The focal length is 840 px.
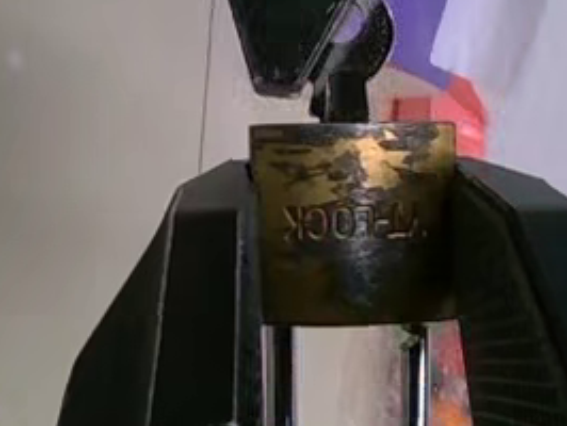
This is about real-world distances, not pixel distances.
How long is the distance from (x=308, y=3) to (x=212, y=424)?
49mm

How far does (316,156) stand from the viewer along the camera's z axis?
9.6 cm

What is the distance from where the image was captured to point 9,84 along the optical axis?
8.72 inches

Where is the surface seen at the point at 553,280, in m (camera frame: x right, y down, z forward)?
(0.022, 0.005, 0.072)

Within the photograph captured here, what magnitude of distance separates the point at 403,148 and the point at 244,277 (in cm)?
3.1

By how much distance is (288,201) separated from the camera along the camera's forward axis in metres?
0.097

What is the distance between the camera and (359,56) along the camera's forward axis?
99 millimetres

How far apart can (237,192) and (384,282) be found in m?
0.021

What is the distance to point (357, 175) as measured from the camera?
0.315 ft

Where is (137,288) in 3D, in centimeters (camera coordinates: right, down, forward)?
(-1.3, 0.6, 7.2)

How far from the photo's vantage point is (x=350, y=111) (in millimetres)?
99

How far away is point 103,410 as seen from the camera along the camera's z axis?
6.3 centimetres

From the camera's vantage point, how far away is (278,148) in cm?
9.6

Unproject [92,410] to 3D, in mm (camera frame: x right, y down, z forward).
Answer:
(-14, 15, 64)

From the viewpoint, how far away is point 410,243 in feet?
0.318

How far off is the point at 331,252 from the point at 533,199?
0.023 meters
